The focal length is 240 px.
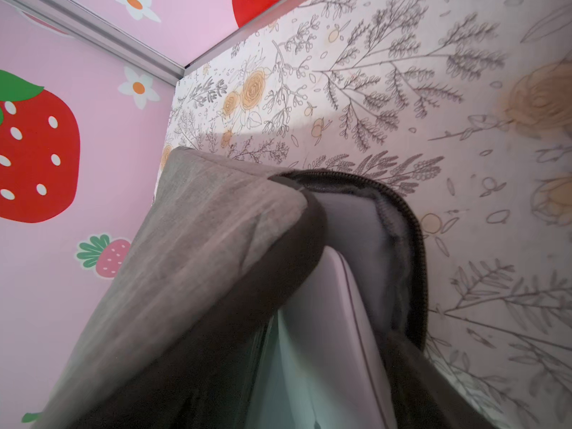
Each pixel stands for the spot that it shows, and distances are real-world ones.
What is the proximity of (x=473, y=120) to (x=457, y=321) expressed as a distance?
88mm

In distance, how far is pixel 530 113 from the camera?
0.097 m

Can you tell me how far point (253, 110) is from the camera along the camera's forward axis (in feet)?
0.801

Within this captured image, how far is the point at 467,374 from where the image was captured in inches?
3.91

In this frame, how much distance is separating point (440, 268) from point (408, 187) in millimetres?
42

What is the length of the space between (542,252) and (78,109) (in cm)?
53.2

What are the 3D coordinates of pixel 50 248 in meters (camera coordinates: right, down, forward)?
(-0.351, 0.048, 0.375)

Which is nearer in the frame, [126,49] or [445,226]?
[445,226]

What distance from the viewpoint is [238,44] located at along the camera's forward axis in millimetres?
290

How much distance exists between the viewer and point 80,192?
392 mm

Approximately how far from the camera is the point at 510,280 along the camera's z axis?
0.094 metres

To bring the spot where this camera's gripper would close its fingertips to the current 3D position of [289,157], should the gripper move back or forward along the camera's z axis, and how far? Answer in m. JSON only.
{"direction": "forward", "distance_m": 0.101}

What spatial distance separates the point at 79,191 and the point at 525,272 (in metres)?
0.517

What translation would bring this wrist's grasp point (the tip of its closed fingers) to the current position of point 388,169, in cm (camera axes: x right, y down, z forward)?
(5.5, -7.4, 4.2)

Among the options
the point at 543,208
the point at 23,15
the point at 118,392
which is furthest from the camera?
the point at 23,15

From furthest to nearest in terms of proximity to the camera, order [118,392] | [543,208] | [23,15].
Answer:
[23,15] > [543,208] > [118,392]

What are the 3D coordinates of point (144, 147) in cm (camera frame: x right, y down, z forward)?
(-25.2, -11.2, 44.1)

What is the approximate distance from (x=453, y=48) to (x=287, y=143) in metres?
0.120

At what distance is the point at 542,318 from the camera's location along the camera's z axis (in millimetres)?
86

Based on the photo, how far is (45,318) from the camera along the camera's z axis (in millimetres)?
382

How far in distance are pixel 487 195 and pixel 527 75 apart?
51 millimetres

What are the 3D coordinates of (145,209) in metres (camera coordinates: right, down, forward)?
(-0.255, -0.008, 0.451)

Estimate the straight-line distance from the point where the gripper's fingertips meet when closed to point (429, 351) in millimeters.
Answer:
65

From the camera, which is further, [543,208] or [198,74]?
[198,74]

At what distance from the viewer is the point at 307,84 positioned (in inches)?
7.66

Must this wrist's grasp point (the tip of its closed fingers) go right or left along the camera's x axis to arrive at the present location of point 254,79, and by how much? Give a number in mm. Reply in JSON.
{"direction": "left", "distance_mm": 37}

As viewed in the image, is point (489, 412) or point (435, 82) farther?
point (435, 82)
